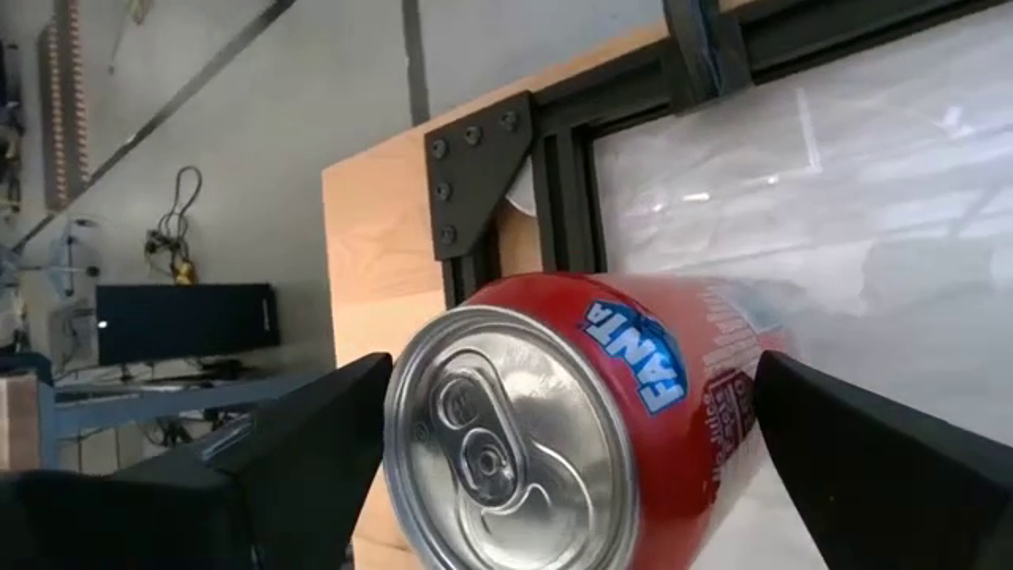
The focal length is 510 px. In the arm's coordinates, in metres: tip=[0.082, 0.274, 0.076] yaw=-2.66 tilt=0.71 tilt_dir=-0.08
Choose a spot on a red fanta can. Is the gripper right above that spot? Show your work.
Red fanta can: pixel (633, 396)
Where the gripper would land: (558, 379)
Error right in the picture ≈ 0.025 m
Error up in the picture ≈ 0.002 m
Picture right, in the arm's axes = (cos(yaw), sin(yaw)) = (cos(-2.66), sin(-2.66)) = (-0.886, -0.463)
Picture up, in the arm's axes = (-sin(yaw), cos(yaw)) = (0.463, -0.886)
Move = error right * picture right + error up * picture up = 0.025 * (-0.886, -0.463) + 0.002 * (0.463, -0.886) = (-0.021, -0.013) m
New position = tip + move = (0.082, 0.274) + (-0.021, -0.013) = (0.061, 0.261) m
Length of the move = sqrt((-0.021)^2 + (-0.013)^2) = 0.025 m
Lined up (within 0.02 m)? 0.025 >= 0.02, so no
